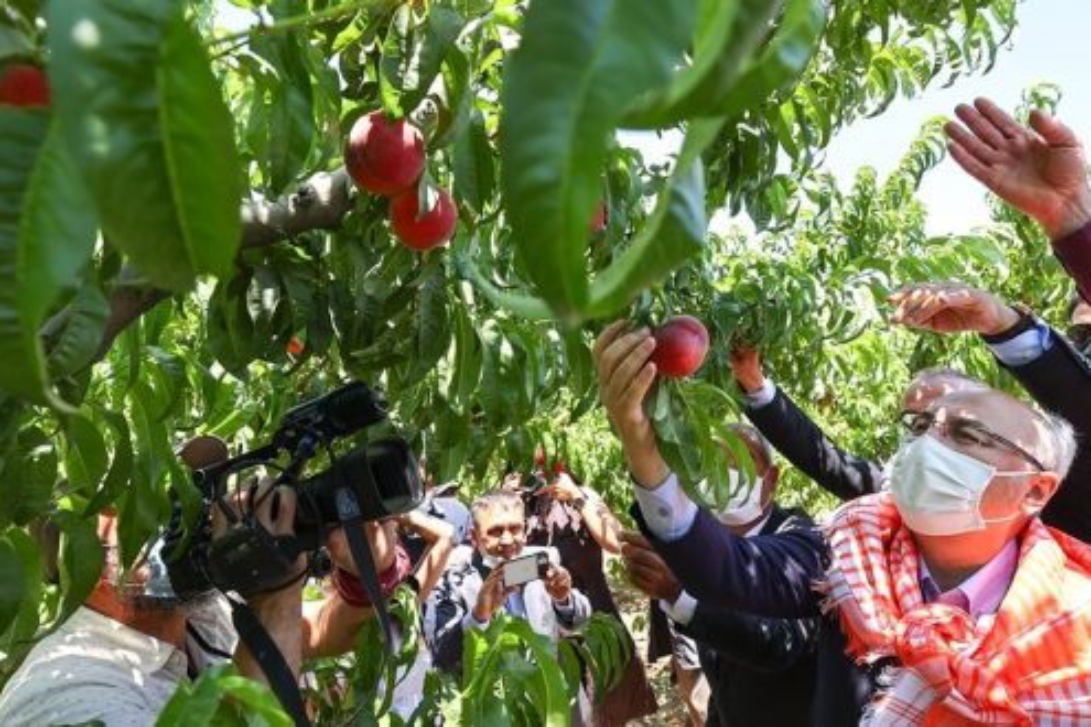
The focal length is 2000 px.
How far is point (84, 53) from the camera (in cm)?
102.9
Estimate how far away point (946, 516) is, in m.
2.08
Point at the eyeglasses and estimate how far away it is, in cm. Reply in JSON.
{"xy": [964, 435], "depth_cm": 211.2}
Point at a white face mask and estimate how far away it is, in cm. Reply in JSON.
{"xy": [942, 487], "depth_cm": 208.0}
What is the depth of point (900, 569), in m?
2.08
